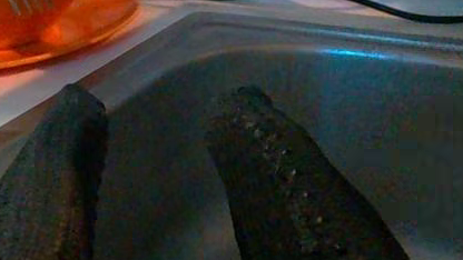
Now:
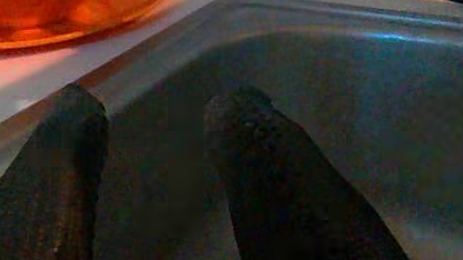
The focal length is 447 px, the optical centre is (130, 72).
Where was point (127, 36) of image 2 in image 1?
[97, 55]
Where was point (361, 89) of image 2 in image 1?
[321, 102]
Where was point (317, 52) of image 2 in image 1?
[279, 68]
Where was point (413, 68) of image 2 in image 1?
[368, 81]
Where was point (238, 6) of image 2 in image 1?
[205, 24]
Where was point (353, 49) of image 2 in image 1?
[312, 64]
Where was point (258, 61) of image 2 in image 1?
[223, 78]
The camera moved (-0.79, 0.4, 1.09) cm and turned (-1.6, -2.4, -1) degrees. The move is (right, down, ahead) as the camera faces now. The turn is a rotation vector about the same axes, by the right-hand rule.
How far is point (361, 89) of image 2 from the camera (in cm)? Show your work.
In image 1: (321, 102)
Lens distortion: small
Without the rotation = (321, 102) rotated by (1.6, 2.4, 1) degrees = (343, 93)
Disparity in x = 343 - 361 = -18 px
Pixels from centre = 343 - 130 = 213 px
Depth = (focal length * move right - pixels from centre * move ahead) / disparity = (447 * (-0.79) - 213 * 1.09) / (-18) = (-353.13 - 232.17) / (-18) = -585.3 / (-18) = 32.5 cm
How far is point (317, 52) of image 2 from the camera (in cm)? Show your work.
In image 1: (279, 68)
Lens distortion: small
Without the rotation = (279, 68) rotated by (1.6, 2.4, 1) degrees = (300, 58)
Disparity in x = 300 - 317 = -17 px
Pixels from centre = 300 - 130 = 170 px
Depth = (focal length * move right - pixels from centre * move ahead) / disparity = (447 * (-0.79) - 170 * 1.09) / (-17) = (-353.13 - 185.3) / (-17) = -538.43 / (-17) = 31.7 cm
